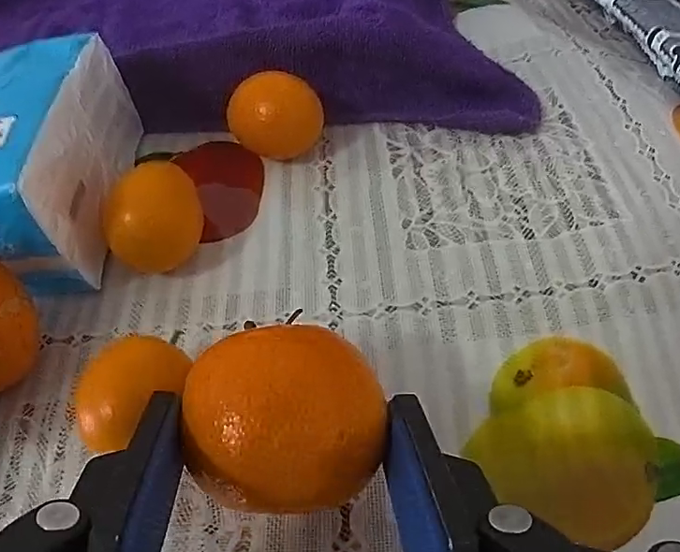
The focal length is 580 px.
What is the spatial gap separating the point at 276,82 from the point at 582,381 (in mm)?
139

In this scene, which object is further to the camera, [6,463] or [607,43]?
[607,43]

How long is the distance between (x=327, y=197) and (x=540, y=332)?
3.31 inches

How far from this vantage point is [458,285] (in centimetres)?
16.8

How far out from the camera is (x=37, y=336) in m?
0.157

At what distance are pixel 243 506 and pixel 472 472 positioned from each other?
0.043 m

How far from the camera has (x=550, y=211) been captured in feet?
0.596

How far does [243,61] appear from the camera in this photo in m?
0.205

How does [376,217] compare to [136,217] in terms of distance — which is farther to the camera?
[376,217]

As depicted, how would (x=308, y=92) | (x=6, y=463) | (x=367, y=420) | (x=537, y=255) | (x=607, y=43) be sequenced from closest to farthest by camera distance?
1. (x=367, y=420)
2. (x=6, y=463)
3. (x=537, y=255)
4. (x=308, y=92)
5. (x=607, y=43)

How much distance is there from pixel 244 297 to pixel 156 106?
3.91 inches

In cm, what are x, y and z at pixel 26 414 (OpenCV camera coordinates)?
(-9.4, 4.3, 15.3)

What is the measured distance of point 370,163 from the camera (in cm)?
20.4

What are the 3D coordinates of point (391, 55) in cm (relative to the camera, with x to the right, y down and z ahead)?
(2.0, -8.1, 20.1)

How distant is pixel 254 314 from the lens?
17.0 centimetres

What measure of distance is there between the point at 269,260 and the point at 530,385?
88 mm

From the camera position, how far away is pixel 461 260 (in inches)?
6.84

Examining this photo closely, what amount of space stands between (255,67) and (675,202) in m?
0.161

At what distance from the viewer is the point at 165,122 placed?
0.225 m

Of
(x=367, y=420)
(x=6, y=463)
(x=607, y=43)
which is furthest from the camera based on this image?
(x=607, y=43)

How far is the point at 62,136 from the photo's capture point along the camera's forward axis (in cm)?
15.8

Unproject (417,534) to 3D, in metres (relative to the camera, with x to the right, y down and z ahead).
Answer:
(0.013, 0.041, 0.085)

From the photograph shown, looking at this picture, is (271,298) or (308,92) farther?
(308,92)
